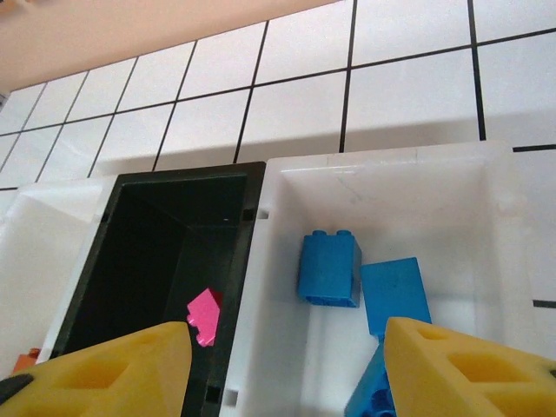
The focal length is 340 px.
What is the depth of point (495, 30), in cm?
26.7
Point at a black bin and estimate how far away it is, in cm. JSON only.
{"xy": [172, 239], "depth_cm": 28.1}
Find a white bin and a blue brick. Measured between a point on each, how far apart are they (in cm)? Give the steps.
White bin: pixel (445, 206), depth ≈ 19.5 cm
Blue brick: pixel (393, 284), depth ≈ 18.7 cm
Gap in the image plane ≈ 5.4 cm
Depth gap = 19.5 − 18.7 = 0.8 cm
Total distance = √(gap in the image plane² + depth gap²) = √(5.4² + 0.8²) = 5.5 cm
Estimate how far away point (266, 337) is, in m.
0.169
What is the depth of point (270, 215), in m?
0.183
